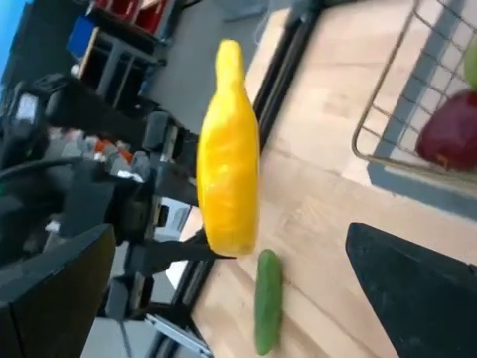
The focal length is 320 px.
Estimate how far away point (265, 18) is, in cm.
244.3
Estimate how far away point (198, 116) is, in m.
2.95
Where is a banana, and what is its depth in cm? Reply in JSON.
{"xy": [228, 160], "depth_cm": 15.8}
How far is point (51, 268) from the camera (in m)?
0.07
